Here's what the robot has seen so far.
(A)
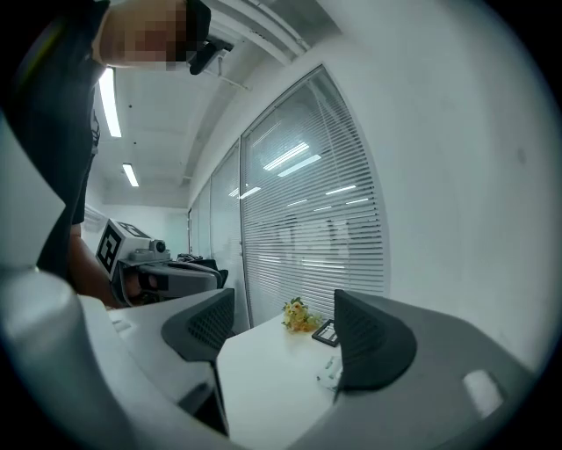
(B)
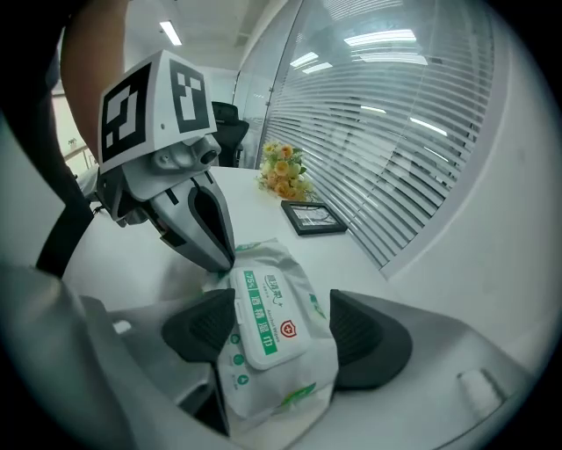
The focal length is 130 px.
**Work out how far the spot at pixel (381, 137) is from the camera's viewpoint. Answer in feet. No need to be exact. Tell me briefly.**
1 ft, roughly.

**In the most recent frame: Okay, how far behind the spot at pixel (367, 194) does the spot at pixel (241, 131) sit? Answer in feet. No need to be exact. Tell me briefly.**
The spot at pixel (241, 131) is farther by 3 ft.

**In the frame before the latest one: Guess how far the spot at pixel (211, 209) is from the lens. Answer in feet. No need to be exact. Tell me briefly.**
Maybe 7 ft.

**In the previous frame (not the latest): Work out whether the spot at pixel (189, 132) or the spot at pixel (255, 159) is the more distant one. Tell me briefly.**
The spot at pixel (189, 132), I'd say.

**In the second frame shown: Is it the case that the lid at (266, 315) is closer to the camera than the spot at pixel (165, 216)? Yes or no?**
No

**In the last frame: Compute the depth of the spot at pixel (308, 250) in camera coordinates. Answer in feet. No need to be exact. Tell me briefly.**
Maybe 1 ft.

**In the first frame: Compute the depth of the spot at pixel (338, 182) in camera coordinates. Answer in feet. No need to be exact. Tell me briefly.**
Roughly 2 ft.

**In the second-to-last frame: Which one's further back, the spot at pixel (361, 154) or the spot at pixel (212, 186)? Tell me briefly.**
The spot at pixel (212, 186) sits farther back.

